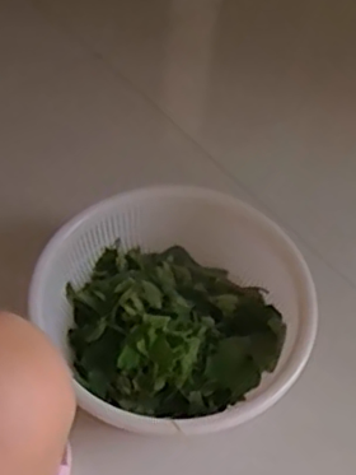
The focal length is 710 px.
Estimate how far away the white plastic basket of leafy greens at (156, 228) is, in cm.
82.5
